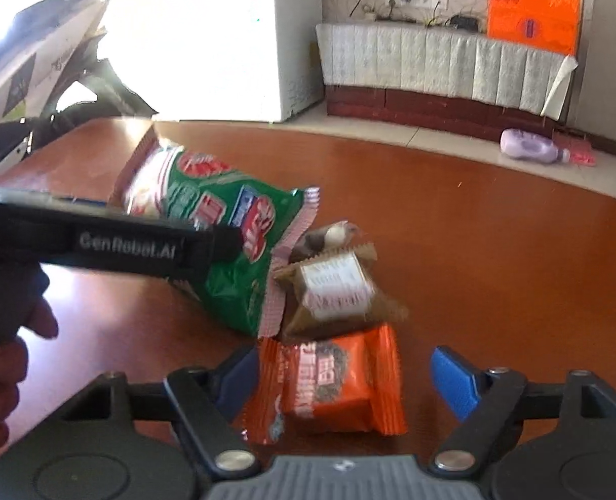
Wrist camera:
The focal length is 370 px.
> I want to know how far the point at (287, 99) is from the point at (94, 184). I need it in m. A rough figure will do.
1.6 meters
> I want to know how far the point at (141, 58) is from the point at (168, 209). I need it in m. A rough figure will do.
2.4 meters
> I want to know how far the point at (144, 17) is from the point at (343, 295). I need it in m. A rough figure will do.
2.4 meters
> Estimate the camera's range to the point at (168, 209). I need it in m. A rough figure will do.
0.2 meters
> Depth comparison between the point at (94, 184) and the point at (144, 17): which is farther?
the point at (144, 17)
